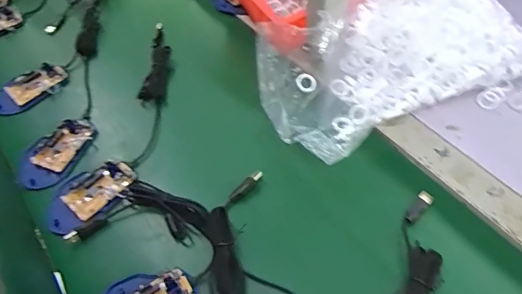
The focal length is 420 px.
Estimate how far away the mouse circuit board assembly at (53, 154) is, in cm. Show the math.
Opposite edges: (20, 184), (92, 122)
Real size ≈ 12.2 cm
Apparent size = √((92 - 20)² + (184 - 122)²) = 95 px
Depth = focal length · real size / apparent size = 420 · 12.2 / 95 = 53.9 cm
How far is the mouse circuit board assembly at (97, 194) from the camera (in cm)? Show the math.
Opposite edges: (47, 222), (136, 173)
Real size ≈ 12.0 cm
Apparent size = √((136 - 47)² + (222 - 173)²) = 102 px
Depth = focal length · real size / apparent size = 420 · 12.0 / 102 = 49.4 cm
